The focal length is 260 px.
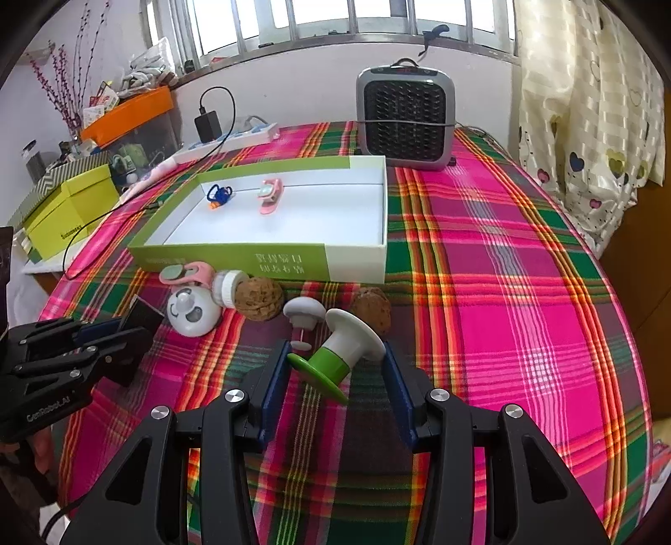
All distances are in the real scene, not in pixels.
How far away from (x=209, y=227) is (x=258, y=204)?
0.06 m

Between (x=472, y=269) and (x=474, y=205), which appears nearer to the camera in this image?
(x=472, y=269)

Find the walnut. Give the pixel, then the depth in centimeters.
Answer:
(257, 302), 15.0 centimeters

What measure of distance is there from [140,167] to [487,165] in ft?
2.45

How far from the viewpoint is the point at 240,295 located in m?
0.15

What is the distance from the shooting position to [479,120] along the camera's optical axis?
475 millimetres

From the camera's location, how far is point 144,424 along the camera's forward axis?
5.4 centimetres

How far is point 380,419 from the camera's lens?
117 millimetres

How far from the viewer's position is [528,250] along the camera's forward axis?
18.2 centimetres

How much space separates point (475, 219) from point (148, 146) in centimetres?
71.6

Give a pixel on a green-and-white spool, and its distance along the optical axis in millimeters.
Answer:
(336, 356), 104 millimeters

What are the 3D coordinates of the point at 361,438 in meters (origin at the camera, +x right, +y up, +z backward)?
(0.014, -0.079, -0.112)

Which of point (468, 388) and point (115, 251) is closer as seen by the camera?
point (468, 388)

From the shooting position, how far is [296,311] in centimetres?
14.5

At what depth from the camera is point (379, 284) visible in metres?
0.17

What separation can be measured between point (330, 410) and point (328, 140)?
416mm

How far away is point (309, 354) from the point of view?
0.15m

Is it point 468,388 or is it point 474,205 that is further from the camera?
point 474,205

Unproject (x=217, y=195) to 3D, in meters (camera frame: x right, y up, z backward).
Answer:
(-0.136, 0.101, -0.269)
